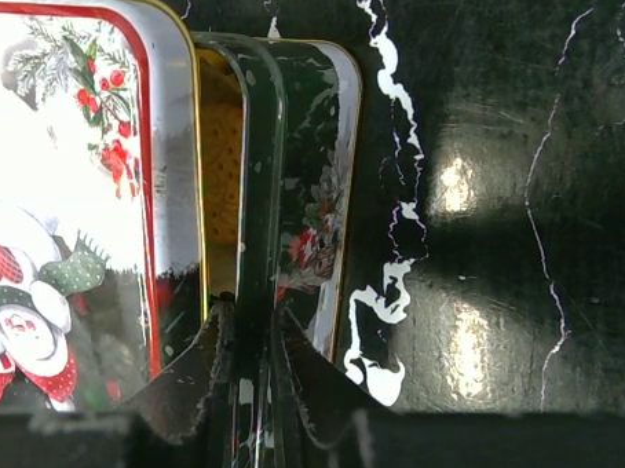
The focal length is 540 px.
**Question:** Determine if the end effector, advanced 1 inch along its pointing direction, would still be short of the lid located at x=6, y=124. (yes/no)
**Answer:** Yes.

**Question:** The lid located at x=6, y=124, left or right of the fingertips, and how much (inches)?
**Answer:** Left: 2.8 inches.

